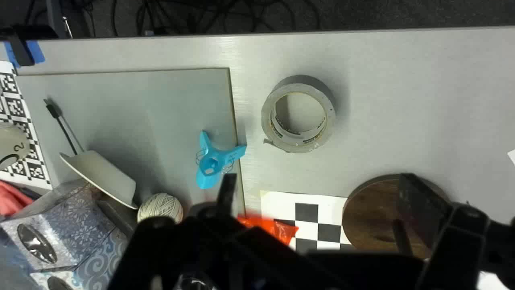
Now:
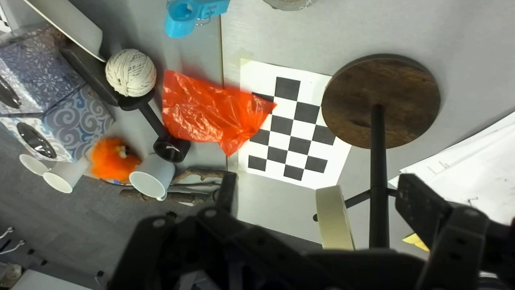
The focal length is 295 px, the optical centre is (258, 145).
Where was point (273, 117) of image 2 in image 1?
[297, 239]
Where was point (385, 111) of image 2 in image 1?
[405, 225]
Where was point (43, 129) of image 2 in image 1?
[73, 282]
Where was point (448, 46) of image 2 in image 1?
[446, 163]
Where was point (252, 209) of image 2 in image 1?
out of view
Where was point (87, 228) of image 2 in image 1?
out of view
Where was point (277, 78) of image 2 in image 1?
[296, 204]
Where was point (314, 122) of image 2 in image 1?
[338, 241]
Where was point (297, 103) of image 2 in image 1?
[319, 224]
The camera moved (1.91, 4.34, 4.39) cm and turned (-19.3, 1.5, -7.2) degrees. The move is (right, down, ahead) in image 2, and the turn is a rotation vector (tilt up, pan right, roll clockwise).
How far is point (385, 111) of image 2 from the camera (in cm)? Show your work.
Match in image 1: (405, 225)
Lens distortion: small
Without the rotation = (405, 225) rotated by (19.3, -1.5, 7.2) degrees = (385, 140)
Parallax in y = 140 − 111 = 29 px
Pixels from centre = 140 − 145 = -5 px
Depth = (focal length × move down − pixels from centre × move ahead) / parallax = (295 × 4.34 − (-5) × 4.39) / 29 = (1280.3 − (-21.95)) / 29 = 1302.25 / 29 = 44.9 cm
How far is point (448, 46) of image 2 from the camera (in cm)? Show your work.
Match in image 1: (446, 163)
Lens distortion: small
Without the rotation = (446, 163) rotated by (19.3, -1.5, 7.2) degrees = (442, 86)
Parallax in y = 86 − 46 = 40 px
Pixels from centre = 86 − 145 = -59 px
Depth = (focal length × move down − pixels from centre × move ahead) / parallax = (295 × 4.34 − (-59) × 4.39) / 40 = (1280.3 − (-259.01)) / 40 = 1539.31 / 40 = 38.5 cm
